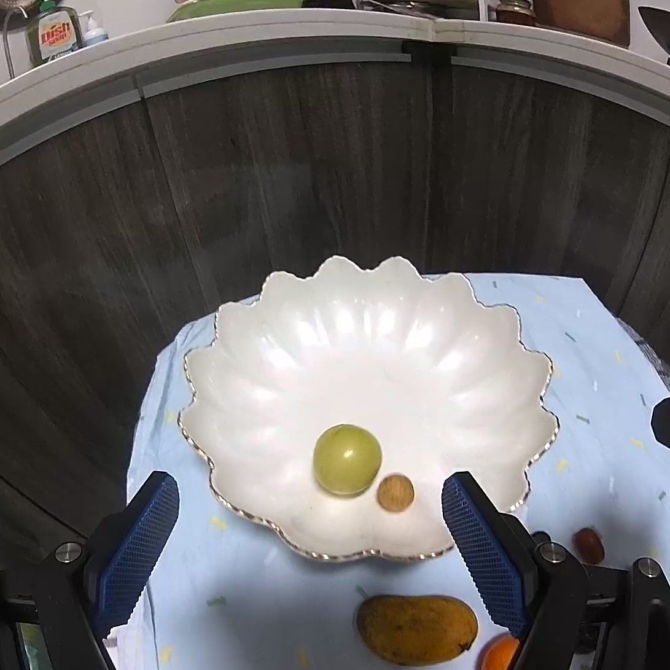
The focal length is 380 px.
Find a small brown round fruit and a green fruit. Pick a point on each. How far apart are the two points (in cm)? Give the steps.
Small brown round fruit: pixel (394, 492), depth ≈ 24.4 cm
Green fruit: pixel (346, 451), depth ≈ 24.2 cm
Difference across the image ≈ 4.5 cm
Depth difference = 24.4 − 24.2 = 0.2 cm
Distance = √(difference across the image² + depth difference²) = √(4.5² + 0.2²) = 4.5 cm
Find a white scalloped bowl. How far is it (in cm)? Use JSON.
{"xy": [391, 351], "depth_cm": 35.7}
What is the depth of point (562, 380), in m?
0.32
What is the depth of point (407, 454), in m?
0.29
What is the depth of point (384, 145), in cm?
48.4
